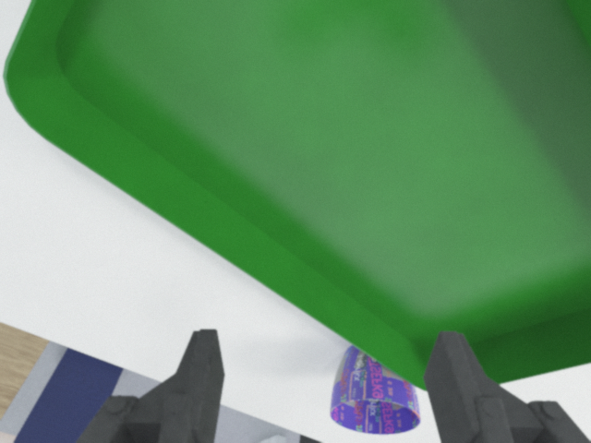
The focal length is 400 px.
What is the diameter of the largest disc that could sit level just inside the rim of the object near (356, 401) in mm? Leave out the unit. 74
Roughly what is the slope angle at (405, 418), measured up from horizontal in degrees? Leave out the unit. 87
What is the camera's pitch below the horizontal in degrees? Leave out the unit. 46
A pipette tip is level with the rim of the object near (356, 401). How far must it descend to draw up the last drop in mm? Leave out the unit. 54
